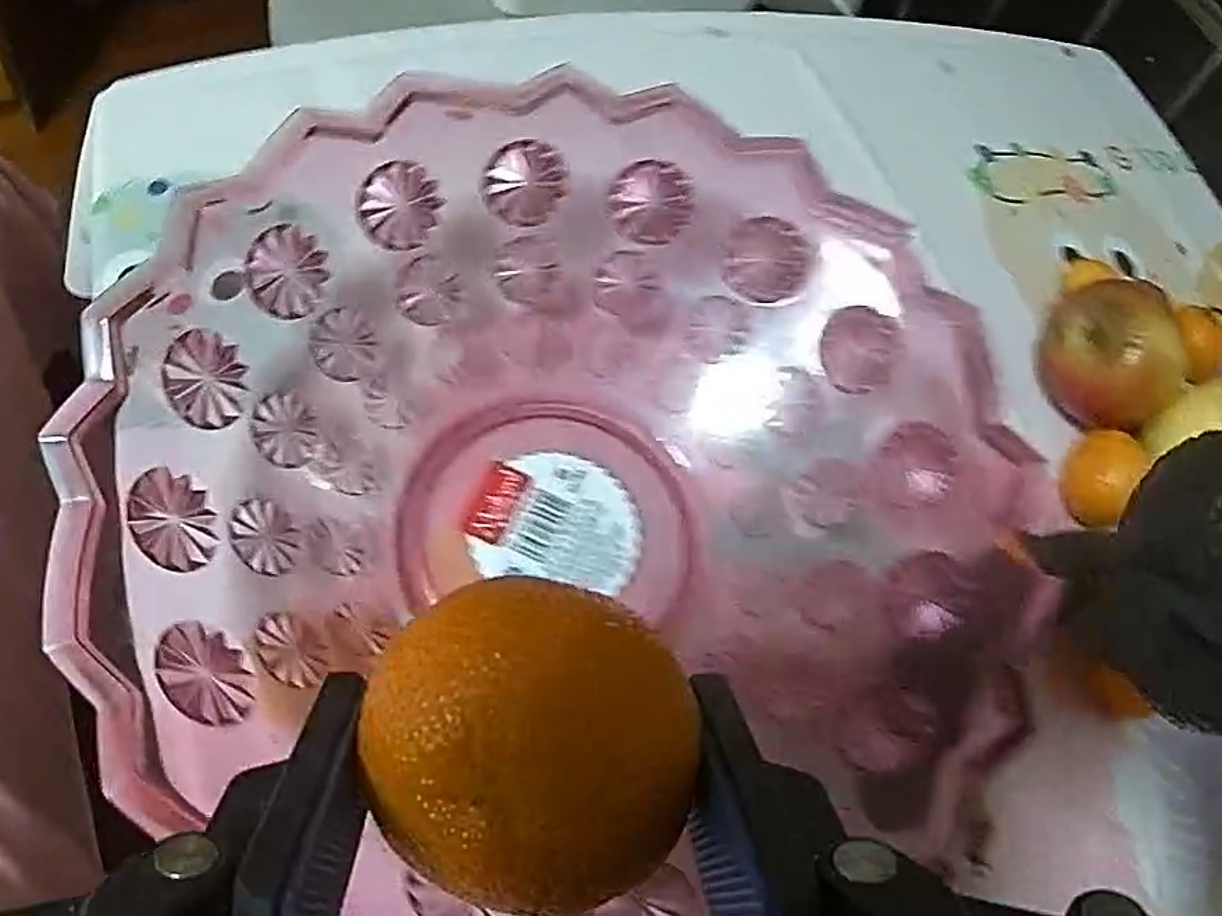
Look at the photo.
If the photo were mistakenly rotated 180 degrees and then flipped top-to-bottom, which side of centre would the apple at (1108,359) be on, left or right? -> left
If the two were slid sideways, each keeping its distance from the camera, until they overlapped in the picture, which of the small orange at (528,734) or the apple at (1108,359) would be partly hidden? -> the apple
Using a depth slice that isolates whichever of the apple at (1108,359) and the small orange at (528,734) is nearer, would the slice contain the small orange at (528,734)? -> yes
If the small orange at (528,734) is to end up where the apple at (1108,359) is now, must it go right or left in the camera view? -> right
